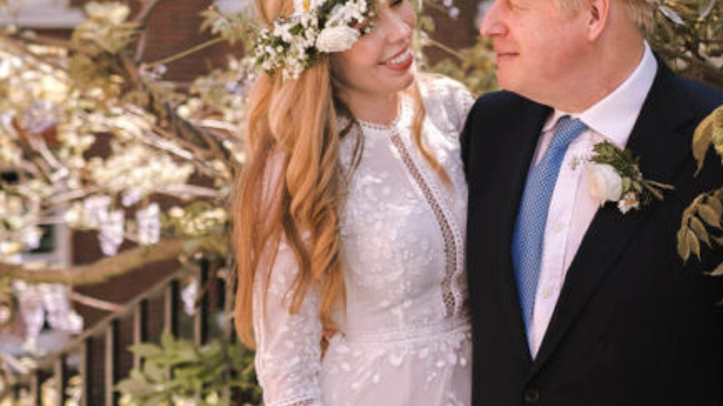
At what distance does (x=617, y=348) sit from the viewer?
2214 mm

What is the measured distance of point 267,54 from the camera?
2558 millimetres

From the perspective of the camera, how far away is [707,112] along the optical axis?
7.46 ft

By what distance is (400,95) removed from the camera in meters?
2.76

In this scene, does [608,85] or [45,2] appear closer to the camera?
[608,85]

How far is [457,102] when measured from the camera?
9.35 feet

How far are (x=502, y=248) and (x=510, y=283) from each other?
7cm

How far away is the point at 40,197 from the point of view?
5328mm

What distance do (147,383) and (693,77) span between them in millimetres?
1735

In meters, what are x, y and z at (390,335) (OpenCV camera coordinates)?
(0.06, 0.26, 2.56)

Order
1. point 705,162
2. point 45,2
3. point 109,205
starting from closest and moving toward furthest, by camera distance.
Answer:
point 705,162 → point 109,205 → point 45,2

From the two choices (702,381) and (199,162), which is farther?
(199,162)

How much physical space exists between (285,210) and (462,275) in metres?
0.38

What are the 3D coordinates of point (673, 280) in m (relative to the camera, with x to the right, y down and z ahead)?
(0.52, 0.13, 2.18)

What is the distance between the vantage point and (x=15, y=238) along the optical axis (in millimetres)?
5280

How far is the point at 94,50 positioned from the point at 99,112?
0.49 metres

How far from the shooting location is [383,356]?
2560 mm

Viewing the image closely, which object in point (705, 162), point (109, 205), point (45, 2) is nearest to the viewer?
point (705, 162)

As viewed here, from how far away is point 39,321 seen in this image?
556 cm

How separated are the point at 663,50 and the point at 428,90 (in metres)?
0.50

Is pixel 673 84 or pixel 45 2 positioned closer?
pixel 673 84

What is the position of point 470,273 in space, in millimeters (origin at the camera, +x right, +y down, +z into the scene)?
(206, 134, 2478)

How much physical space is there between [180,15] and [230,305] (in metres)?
8.18
